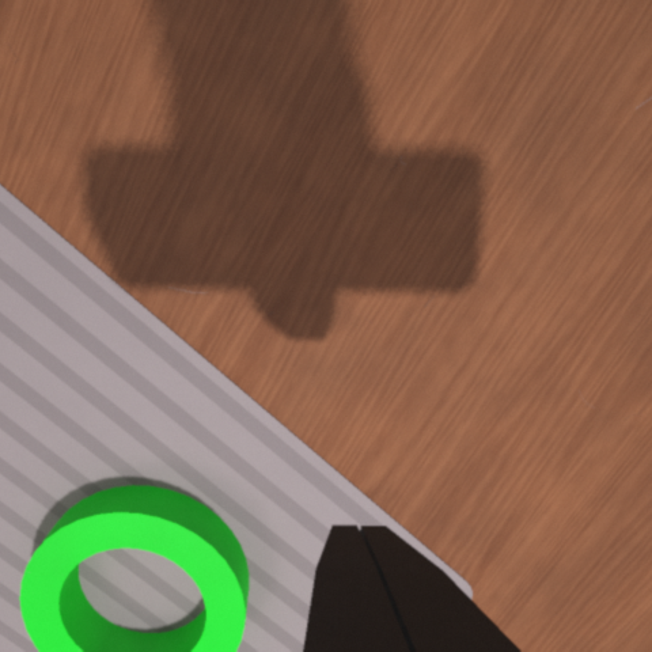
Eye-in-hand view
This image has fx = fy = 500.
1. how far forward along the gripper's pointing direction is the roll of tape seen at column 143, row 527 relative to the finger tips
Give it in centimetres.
It's 9.9cm.
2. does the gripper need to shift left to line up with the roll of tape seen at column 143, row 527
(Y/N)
Y
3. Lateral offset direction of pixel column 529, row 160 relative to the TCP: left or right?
Going by the photo, right.
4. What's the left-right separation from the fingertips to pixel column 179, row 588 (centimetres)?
Approximately 8.0cm to the left.
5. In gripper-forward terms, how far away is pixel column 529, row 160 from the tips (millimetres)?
About 99mm.
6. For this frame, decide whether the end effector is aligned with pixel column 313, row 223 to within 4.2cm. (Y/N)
N
